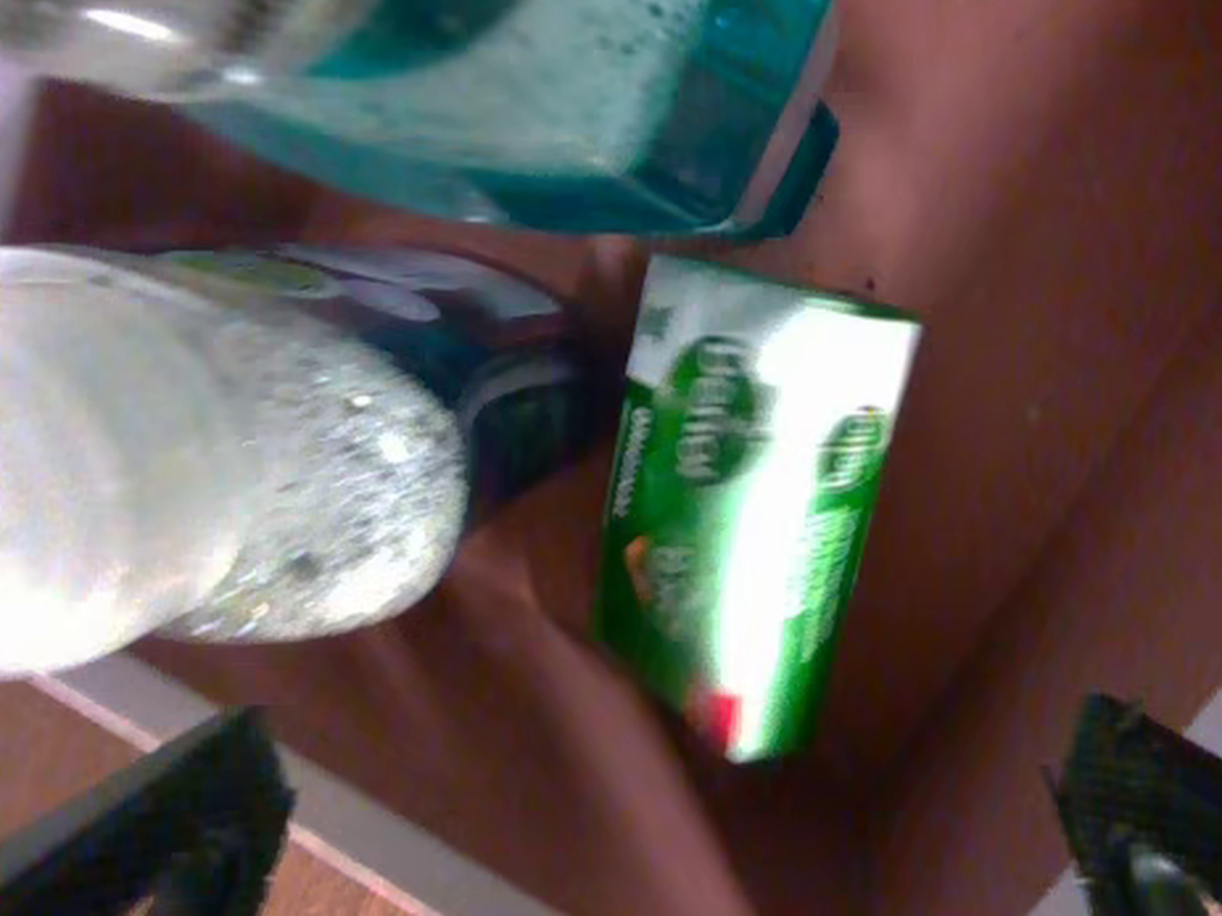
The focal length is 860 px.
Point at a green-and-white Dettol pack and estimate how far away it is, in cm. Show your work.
Position in the image: (769, 362)
Endpoints: (682, 711), (788, 285)
Size in pixels = √((788 - 682)² + (711 - 285)²) = 439 px
True size ≈ 8.6 cm
Distance from the camera = focal length × true size / size in pixels = 860 × 8.6 / 439 = 16.8 cm
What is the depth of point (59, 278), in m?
0.099
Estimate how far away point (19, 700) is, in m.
0.266
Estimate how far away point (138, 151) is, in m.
0.151
